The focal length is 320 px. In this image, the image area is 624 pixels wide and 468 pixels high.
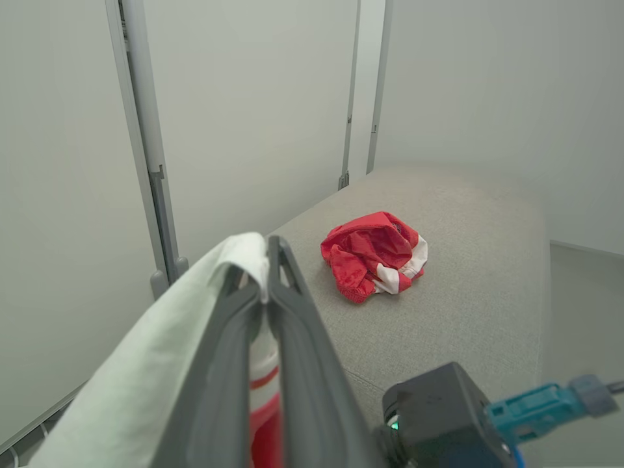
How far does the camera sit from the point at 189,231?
2.721 ft

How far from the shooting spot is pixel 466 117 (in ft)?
4.305

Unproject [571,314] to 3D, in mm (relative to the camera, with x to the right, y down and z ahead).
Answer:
(809, 251, 1076)

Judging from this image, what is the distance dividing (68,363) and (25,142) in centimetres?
45.6

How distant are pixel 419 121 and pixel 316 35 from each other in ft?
1.901

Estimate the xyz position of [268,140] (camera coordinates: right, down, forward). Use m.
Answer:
(-0.144, -0.310, 1.026)

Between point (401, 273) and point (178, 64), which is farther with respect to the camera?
point (178, 64)

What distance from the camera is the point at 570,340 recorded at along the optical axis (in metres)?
0.983

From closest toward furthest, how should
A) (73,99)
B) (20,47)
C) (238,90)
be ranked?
(20,47) < (73,99) < (238,90)

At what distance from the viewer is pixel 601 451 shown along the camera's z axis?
0.694m

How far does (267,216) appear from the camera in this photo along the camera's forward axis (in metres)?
1.148

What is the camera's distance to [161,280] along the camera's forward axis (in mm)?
776

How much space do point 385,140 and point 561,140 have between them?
64.4 cm

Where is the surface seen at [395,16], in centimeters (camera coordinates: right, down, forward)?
(33.3, -86.8, 126.7)

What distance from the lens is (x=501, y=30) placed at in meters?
1.147

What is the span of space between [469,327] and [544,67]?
3.719ft

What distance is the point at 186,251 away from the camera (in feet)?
2.745

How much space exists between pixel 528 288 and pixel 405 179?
1.826 ft

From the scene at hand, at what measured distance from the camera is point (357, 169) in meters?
1.666

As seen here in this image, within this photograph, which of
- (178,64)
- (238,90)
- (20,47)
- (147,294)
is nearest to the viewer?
(20,47)

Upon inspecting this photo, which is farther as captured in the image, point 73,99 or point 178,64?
point 178,64

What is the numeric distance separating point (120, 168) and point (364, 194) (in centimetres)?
63.2
